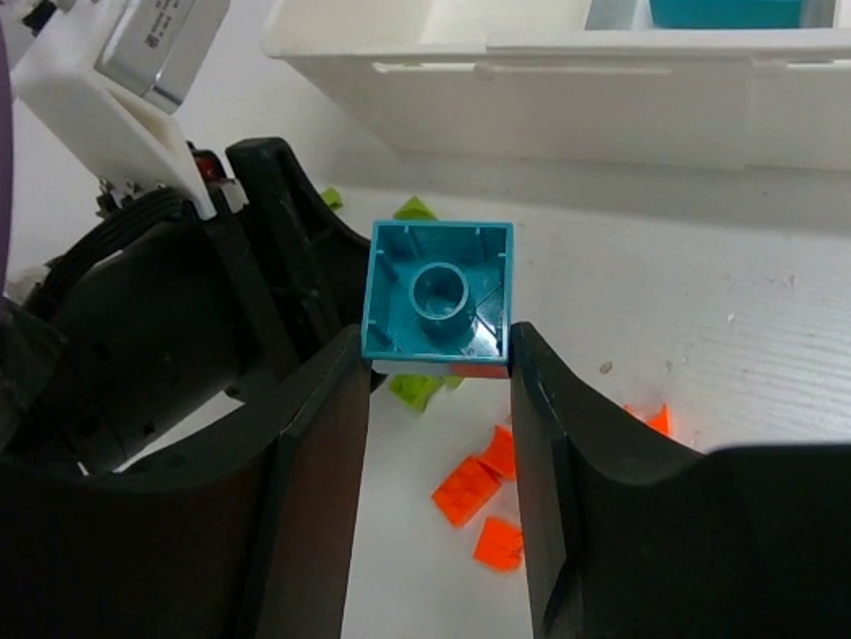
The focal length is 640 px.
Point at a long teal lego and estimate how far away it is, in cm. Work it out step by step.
Pixel: (436, 307)
Endpoints: (366, 294), (509, 300)
Span in the image = √((509 - 366)² + (300 - 294)²) = 143 px
Physical span ≈ 3.1 cm
Distance = focal length × physical span / span in the image = 640 × 3.1 / 143 = 13.9 cm
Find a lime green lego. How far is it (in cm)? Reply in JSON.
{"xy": [415, 388], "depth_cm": 27.7}
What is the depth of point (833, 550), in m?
0.030
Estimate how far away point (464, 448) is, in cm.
27.0
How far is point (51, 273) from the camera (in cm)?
17.3
